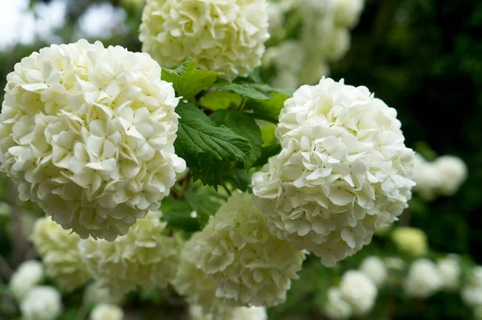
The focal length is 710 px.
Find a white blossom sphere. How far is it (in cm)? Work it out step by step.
Location: (334, 170)
Edge pixels: (313, 252), (358, 87)
Size in pixels = √((358 - 313)² + (252 - 87)²) = 171 px
Physical size ≈ 7.8 cm
Distance from the camera = focal length × physical size / size in pixels = 710 × 7.8 / 171 = 32.4 cm
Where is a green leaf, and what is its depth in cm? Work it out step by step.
Location: (208, 146)
Edge pixels: (176, 108), (232, 174)
Size in pixels = √((232 - 176)² + (174 - 108)²) = 87 px
Physical size ≈ 4.0 cm
Distance from the camera = focal length × physical size / size in pixels = 710 × 4.0 / 87 = 32.6 cm
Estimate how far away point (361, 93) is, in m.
0.34
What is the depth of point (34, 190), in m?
0.30
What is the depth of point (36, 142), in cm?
29.2
